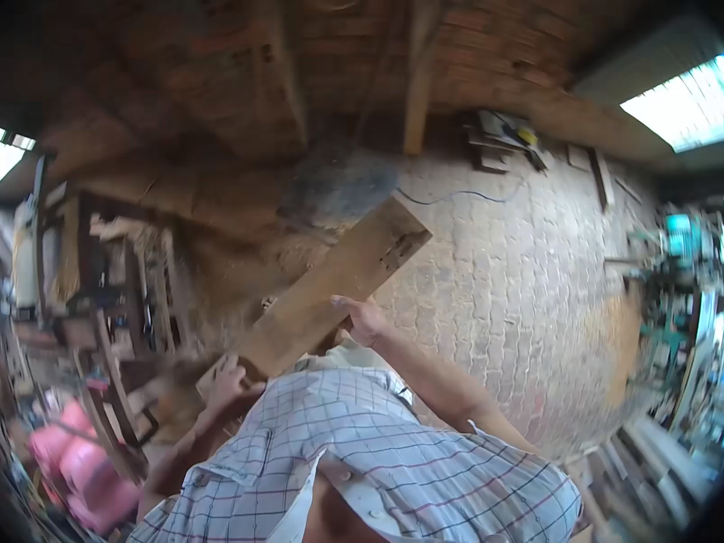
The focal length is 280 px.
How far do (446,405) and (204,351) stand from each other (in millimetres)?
1333

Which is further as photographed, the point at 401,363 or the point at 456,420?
the point at 401,363

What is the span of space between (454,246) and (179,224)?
4.933ft

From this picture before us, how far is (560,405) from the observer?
5.301 feet

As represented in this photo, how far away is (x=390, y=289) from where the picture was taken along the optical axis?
4.580ft

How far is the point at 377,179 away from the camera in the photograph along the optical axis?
2.963ft

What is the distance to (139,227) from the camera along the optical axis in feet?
3.409

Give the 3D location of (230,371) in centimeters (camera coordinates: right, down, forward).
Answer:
(-27.8, 21.4, 52.0)

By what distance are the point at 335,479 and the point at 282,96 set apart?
97.1 centimetres

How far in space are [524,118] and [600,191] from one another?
0.976 m

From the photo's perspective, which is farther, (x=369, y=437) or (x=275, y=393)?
(x=275, y=393)

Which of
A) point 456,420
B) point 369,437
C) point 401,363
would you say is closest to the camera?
point 369,437

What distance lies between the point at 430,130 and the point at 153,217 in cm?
144.1

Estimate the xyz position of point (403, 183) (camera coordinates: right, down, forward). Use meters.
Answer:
(0.222, -0.461, 1.407)

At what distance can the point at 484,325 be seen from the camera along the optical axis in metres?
1.472

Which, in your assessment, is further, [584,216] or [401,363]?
[584,216]

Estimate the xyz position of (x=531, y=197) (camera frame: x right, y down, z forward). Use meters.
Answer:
(1.065, -0.454, 1.464)

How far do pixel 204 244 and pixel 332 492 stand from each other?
139.6 cm

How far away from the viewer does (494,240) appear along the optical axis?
1.445m

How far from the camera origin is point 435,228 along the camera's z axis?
141.5 cm

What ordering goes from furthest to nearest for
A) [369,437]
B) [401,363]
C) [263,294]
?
[263,294], [401,363], [369,437]

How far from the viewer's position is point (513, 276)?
4.805 ft

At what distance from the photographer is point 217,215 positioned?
4.118ft
